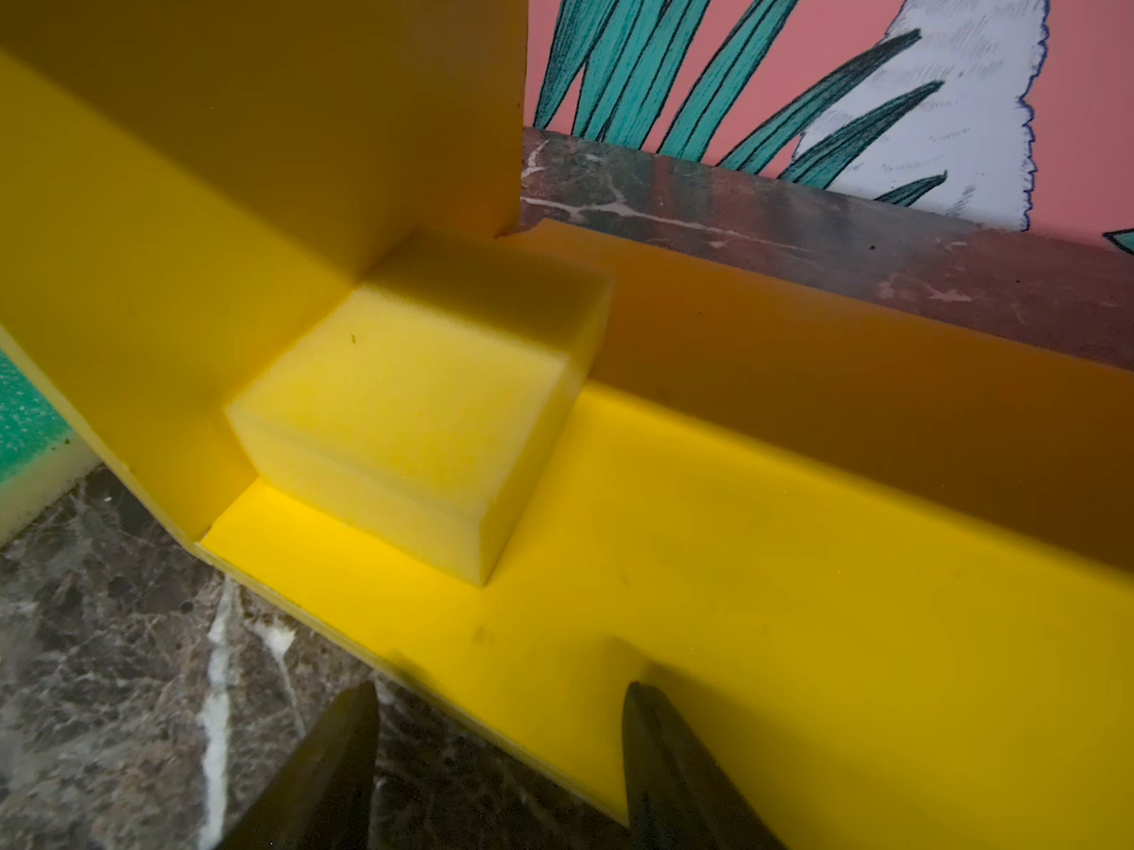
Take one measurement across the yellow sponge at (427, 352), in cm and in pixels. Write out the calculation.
Real span ≈ 9.6 cm
Edges: (343, 521), (483, 242)
Span in pixels = √((483 − 343)² + (521 − 242)²) = 312 px
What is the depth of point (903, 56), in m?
0.271
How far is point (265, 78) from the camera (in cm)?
10.1
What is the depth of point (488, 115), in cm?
18.6
